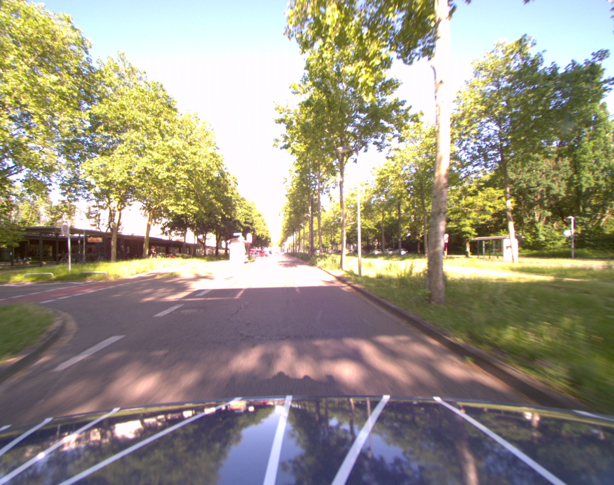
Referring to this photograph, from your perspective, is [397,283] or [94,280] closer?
[397,283]

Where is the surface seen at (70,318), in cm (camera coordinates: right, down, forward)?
(-616, 198, 701)

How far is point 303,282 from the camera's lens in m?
14.0

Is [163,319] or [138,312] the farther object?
[138,312]

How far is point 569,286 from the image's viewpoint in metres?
9.85

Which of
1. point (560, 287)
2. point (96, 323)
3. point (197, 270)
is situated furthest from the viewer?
point (197, 270)

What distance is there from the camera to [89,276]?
16179 millimetres

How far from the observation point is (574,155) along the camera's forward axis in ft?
126

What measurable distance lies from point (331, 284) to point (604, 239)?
40.4 meters

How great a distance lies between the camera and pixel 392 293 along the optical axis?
9034mm

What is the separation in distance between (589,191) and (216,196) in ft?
147

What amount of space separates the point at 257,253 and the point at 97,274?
30424 mm

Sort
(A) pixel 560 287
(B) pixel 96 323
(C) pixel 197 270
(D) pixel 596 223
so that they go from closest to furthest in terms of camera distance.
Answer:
(B) pixel 96 323 < (A) pixel 560 287 < (C) pixel 197 270 < (D) pixel 596 223

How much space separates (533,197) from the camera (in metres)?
37.6

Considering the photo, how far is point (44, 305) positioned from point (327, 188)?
4063cm

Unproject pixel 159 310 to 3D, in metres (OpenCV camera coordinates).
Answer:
(-4.18, 1.92, 7.80)

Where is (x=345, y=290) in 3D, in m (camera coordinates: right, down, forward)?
(1.42, 1.86, 11.25)

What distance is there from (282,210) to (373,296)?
2326 inches

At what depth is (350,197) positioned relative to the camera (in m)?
53.5

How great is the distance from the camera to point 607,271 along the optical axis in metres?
13.5

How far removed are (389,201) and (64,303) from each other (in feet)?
128

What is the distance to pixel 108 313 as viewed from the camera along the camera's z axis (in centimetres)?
758
